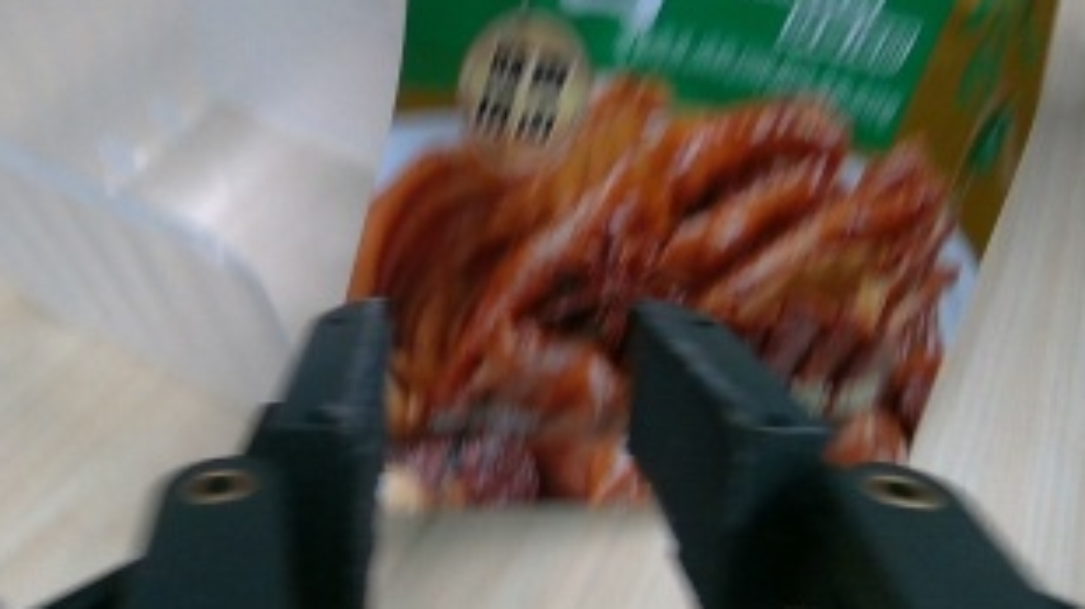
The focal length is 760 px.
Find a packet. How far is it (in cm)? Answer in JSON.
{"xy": [719, 82], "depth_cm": 15.4}
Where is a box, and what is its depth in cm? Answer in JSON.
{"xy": [117, 64], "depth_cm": 25.0}
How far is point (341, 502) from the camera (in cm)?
7.3
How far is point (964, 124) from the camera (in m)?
0.160
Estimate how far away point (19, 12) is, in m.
0.211
